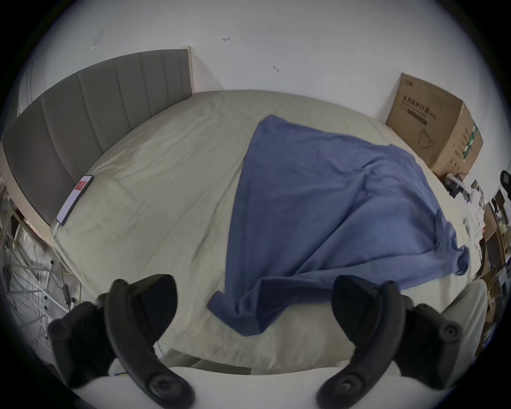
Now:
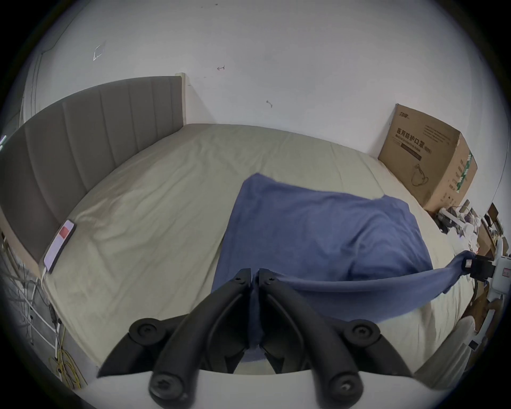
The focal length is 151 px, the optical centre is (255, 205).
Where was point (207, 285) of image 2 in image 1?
[232, 187]
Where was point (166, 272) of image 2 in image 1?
[191, 184]
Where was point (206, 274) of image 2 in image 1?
[230, 181]
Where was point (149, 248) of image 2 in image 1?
[173, 170]
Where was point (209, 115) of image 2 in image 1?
[218, 83]
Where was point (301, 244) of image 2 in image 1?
[316, 163]
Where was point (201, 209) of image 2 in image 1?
[221, 140]
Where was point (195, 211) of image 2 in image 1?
[216, 142]
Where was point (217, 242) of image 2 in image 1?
[239, 159]
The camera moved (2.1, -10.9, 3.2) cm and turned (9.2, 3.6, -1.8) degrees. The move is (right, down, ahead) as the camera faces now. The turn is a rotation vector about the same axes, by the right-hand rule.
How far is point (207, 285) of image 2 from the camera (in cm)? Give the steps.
In image 1: (232, 187)
Lens distortion: too large to triangulate
Depth by eye ≈ 19.8 cm
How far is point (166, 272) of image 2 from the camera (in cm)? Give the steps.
In image 1: (191, 184)
Lens distortion: too large to triangulate
Depth by eye ≈ 20.1 cm
